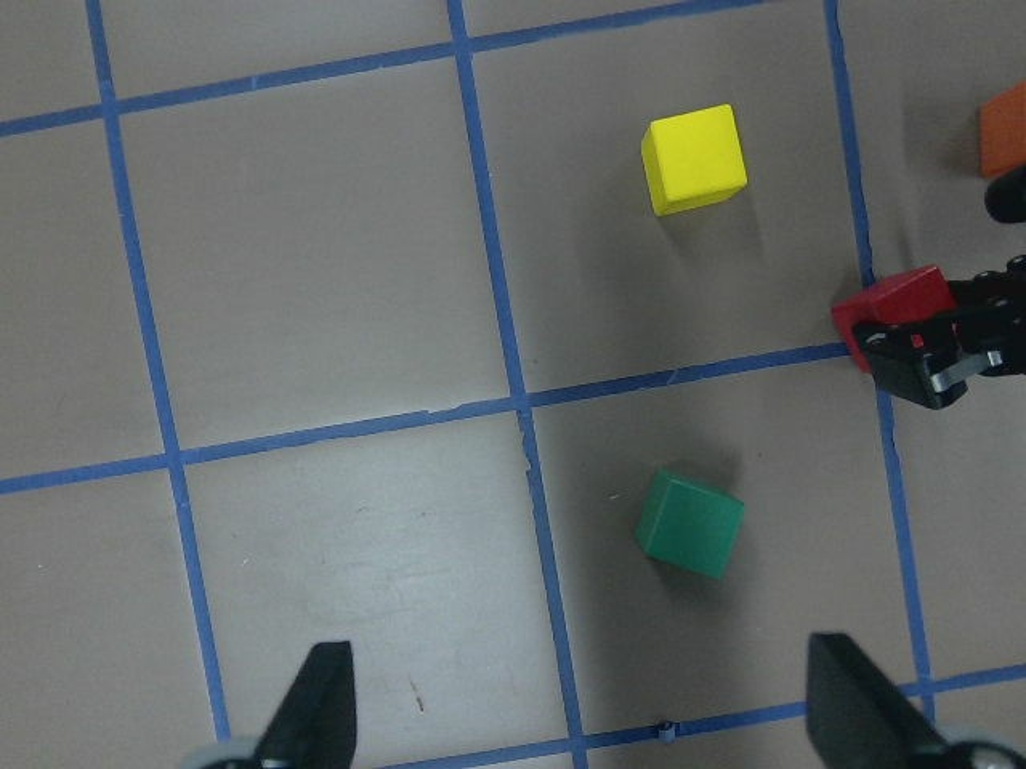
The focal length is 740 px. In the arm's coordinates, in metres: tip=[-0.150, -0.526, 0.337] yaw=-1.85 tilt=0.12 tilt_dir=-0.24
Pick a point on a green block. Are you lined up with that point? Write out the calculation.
Green block: pixel (690, 524)
Going straight down, the gripper lands at: (543, 474)
Error right in the picture: about 0.088 m
Error up in the picture: about -0.026 m
Picture right, in the arm's axes = (cos(yaw), sin(yaw)) = (cos(-1.85), sin(-1.85)) = (-0.276, -0.961)
Picture up, in the arm's axes = (-sin(yaw), cos(yaw)) = (0.961, -0.276)
Move = error right * picture right + error up * picture up = 0.088 * (-0.276, -0.961) + (-0.026) * (0.961, -0.276) = (-0.049, -0.077) m
Goal = tip + move = (-0.150, -0.526) + (-0.049, -0.077) = (-0.199, -0.603) m
Length of the move = sqrt((-0.049)^2 + (-0.077)^2) = 0.091 m
Lined up (within 0.02 m)? 0.091 >= 0.02, so no
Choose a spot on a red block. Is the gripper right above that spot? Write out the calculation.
Red block: pixel (906, 297)
Going straight down, the gripper lands at: (543, 474)
Error right in the picture: about 0.218 m
Error up in the picture: about 0.107 m
Picture right, in the arm's axes = (cos(yaw), sin(yaw)) = (cos(-1.85), sin(-1.85)) = (-0.276, -0.961)
Picture up, in the arm's axes = (-sin(yaw), cos(yaw)) = (0.961, -0.276)
Move = error right * picture right + error up * picture up = 0.218 * (-0.276, -0.961) + 0.107 * (0.961, -0.276) = (0.043, -0.239) m
Goal = tip + move = (-0.150, -0.526) + (0.043, -0.239) = (-0.107, -0.765) m
Length of the move = sqrt(0.043^2 + (-0.239)^2) = 0.243 m
Lined up (within 0.02 m)? 0.243 >= 0.02, so no
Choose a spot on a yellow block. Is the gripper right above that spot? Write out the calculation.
Yellow block: pixel (693, 156)
Going straight down, the gripper lands at: (543, 474)
Error right in the picture: about 0.093 m
Error up in the picture: about 0.195 m
Picture right, in the arm's axes = (cos(yaw), sin(yaw)) = (cos(-1.85), sin(-1.85)) = (-0.276, -0.961)
Picture up, in the arm's axes = (-sin(yaw), cos(yaw)) = (0.961, -0.276)
Move = error right * picture right + error up * picture up = 0.093 * (-0.276, -0.961) + 0.195 * (0.961, -0.276) = (0.162, -0.143) m
Goal = tip + move = (-0.150, -0.526) + (0.162, -0.143) = (0.012, -0.669) m
Length of the move = sqrt(0.162^2 + (-0.143)^2) = 0.216 m
Lined up (within 0.02 m)? 0.216 >= 0.02, so no
